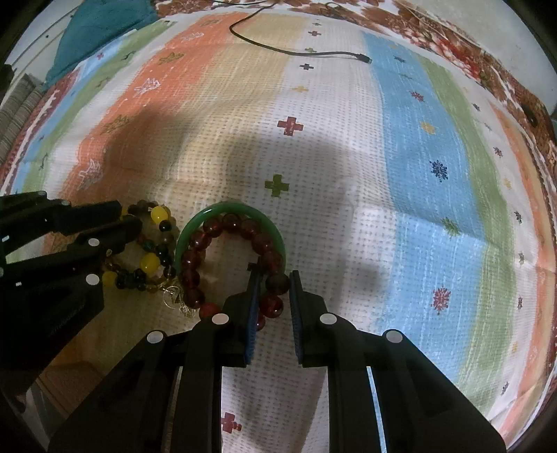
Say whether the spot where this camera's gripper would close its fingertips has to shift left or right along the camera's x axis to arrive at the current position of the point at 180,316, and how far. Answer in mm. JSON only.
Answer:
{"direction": "left", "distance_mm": 64}

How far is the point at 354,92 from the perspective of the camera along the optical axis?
0.590 ft

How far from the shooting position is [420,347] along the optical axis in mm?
113

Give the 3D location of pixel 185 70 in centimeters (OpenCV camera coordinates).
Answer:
(-11.2, -19.3, 19.1)

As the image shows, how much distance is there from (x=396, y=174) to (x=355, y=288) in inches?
3.81

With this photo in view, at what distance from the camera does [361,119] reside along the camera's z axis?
0.167 meters

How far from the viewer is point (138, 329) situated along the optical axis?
115 mm

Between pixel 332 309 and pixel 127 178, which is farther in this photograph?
pixel 127 178

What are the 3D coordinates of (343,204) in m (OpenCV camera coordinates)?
(0.044, -0.016, 0.137)

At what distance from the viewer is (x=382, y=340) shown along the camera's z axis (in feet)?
0.204

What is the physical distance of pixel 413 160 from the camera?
0.509ft

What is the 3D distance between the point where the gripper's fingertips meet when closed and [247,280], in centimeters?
2.1

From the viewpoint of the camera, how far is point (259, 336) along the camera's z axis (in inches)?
4.65

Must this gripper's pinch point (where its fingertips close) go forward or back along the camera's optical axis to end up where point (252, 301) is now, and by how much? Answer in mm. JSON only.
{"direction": "back", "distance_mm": 40}

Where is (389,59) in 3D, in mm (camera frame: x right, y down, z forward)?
(170, -258, 217)

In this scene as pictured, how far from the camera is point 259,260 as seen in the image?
13.2 cm

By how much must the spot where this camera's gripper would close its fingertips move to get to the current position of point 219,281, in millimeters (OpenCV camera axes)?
(-38, -3, 0)

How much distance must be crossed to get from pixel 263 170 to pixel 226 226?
4.7 cm

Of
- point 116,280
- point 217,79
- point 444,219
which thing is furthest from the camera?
point 217,79

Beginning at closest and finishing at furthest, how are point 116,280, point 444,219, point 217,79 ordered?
point 116,280, point 444,219, point 217,79

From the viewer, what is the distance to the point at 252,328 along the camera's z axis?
0.255ft

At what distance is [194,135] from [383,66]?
26.8cm

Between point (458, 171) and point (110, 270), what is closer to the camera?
point (110, 270)

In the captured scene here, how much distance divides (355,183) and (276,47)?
0.221 meters

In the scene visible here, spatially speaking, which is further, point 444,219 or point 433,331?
point 444,219

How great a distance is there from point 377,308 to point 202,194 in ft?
0.466

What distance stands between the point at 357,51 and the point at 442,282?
30.9 centimetres
